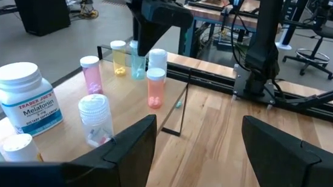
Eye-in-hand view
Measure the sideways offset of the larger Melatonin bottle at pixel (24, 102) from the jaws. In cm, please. 19.0 centimeters left.
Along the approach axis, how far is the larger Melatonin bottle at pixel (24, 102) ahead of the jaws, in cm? 10.1 centimeters.
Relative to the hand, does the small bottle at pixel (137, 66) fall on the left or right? Left.
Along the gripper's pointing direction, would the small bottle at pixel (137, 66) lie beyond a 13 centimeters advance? Yes.
